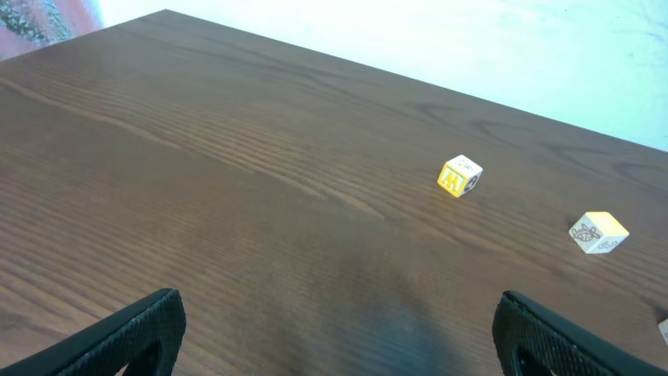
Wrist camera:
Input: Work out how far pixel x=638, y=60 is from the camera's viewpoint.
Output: 504 mm
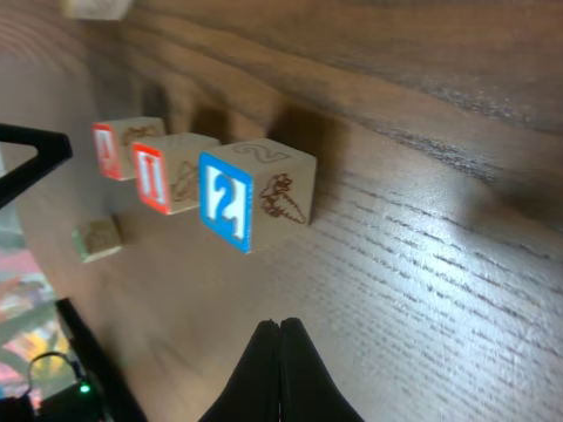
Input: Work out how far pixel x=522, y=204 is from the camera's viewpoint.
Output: 91 mm
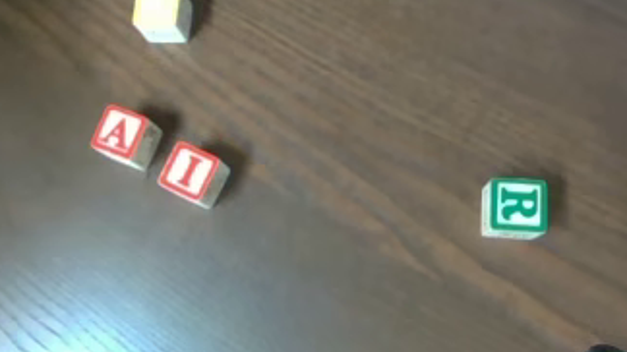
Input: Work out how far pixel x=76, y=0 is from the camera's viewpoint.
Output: 447 mm
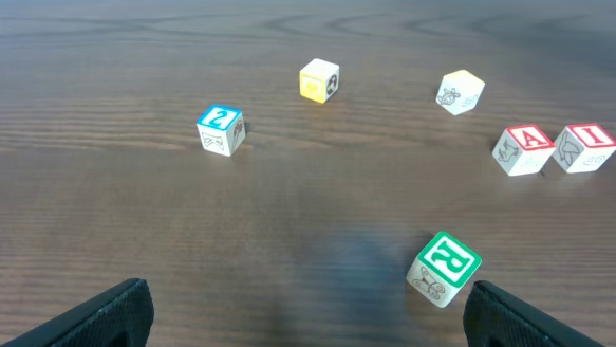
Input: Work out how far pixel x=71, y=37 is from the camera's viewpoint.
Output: 453 mm
